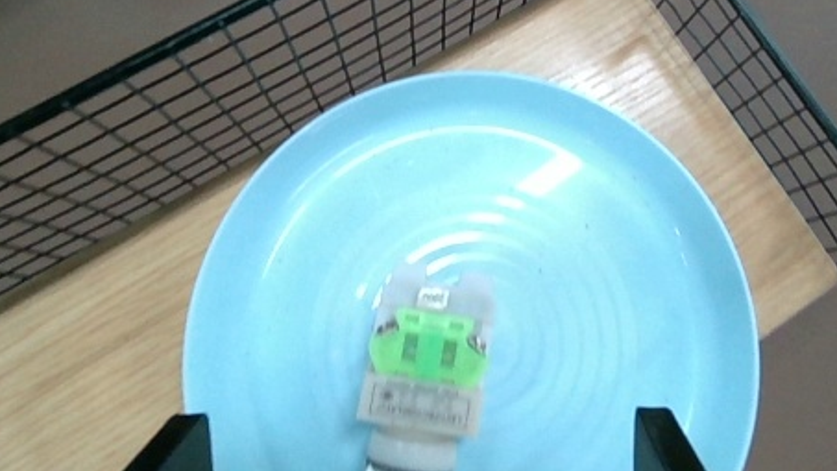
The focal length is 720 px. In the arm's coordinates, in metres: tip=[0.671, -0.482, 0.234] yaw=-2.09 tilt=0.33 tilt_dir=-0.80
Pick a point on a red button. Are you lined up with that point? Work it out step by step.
Red button: at (418, 392)
Going straight down, the gripper lands at: (424, 403)
Gap right in the image: about -0.002 m
Gap up in the image: about 0.003 m
Image right, in the arm's axes = (cos(yaw), sin(yaw)) = (cos(-2.09), sin(-2.09)) = (-0.496, -0.868)
Image up, in the arm's axes = (-sin(yaw), cos(yaw)) = (0.868, -0.496)
Move = gap right * image right + gap up * image up = -0.002 * (-0.496, -0.868) + 0.003 * (0.868, -0.496) = (0.004, 0.000) m
Goal = tip + move = (0.671, -0.482) + (0.004, 0.000) = (0.675, -0.482) m
Length of the move = sqrt(0.004^2 + 0.000^2) = 0.004 m
Lined up (within 0.02 m)? 0.004 < 0.02, so yes
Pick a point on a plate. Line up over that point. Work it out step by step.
Plate: at (616, 241)
Going straight down, the gripper lands at: (424, 403)
Gap right in the image: about 0.070 m
Gap up in the image: about 0.050 m
Image right, in the arm's axes = (cos(yaw), sin(yaw)) = (cos(-2.09), sin(-2.09)) = (-0.496, -0.868)
Image up, in the arm's axes = (-sin(yaw), cos(yaw)) = (0.868, -0.496)
Move = gap right * image right + gap up * image up = 0.070 * (-0.496, -0.868) + 0.050 * (0.868, -0.496) = (0.009, -0.086) m
Goal = tip + move = (0.671, -0.482) + (0.009, -0.086) = (0.680, -0.568) m
Length of the move = sqrt(0.009^2 + (-0.086)^2) = 0.086 m
Lined up to begin with (within 0.02 m)? 0.086 >= 0.02, so no
